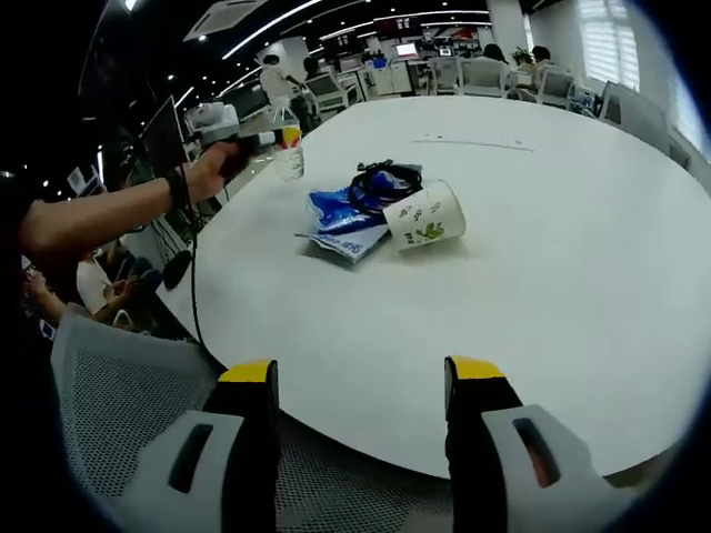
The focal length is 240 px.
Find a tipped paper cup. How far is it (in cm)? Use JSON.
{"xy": [423, 214], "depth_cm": 23.5}
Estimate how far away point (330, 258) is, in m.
0.304
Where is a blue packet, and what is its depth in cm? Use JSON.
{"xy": [340, 221], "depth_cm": 31.4}
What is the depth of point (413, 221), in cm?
23.9
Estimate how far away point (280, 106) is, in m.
0.364
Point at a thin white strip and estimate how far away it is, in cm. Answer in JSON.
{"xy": [472, 142], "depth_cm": 43.1}
